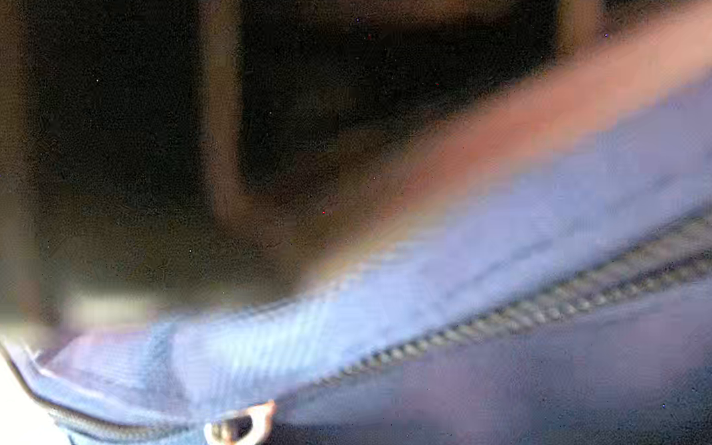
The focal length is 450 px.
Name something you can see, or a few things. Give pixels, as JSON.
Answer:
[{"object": "zip track", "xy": [585, 297]}]

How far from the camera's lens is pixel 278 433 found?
0.296 feet

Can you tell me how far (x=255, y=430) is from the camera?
0.083 metres

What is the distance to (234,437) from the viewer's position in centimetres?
8.1

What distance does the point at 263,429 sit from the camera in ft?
0.275
